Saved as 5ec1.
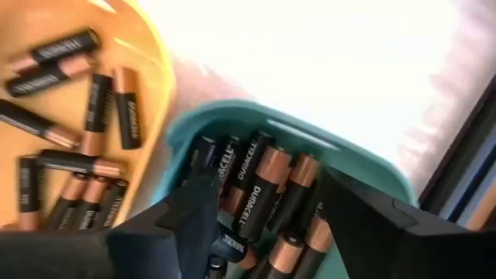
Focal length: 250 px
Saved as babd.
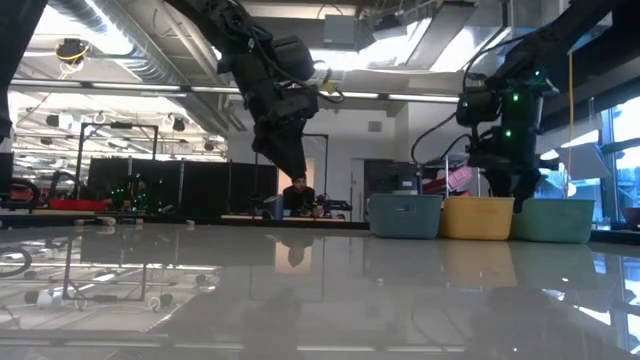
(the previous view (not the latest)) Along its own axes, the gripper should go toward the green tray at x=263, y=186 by 0.2 centimeters left and 1.1 centimeters down.
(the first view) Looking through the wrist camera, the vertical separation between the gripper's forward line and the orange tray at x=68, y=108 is 2.4 centimeters up.
